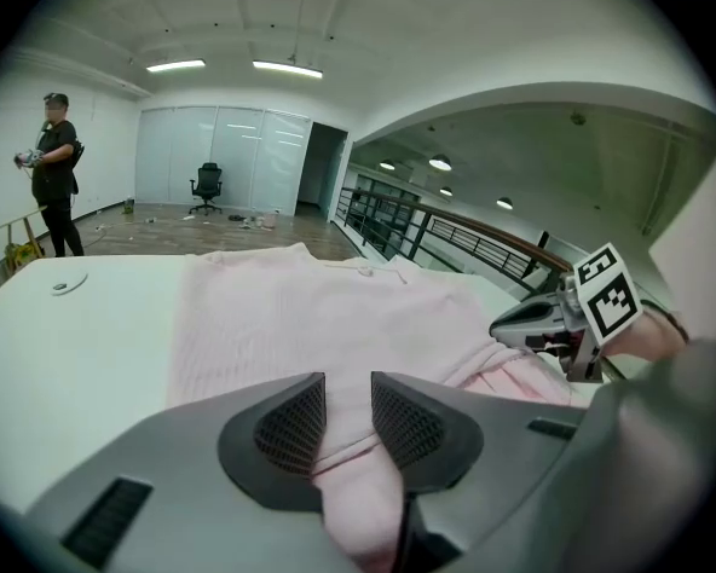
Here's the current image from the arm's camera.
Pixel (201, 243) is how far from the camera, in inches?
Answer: 70.4in
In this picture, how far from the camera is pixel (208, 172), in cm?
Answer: 282.3cm
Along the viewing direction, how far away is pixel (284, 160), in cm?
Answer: 368.9cm
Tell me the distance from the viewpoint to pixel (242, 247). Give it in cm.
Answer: 201.2cm
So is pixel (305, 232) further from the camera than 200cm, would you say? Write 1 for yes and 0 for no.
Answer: 1
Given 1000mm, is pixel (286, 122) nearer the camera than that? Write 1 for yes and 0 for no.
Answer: 0
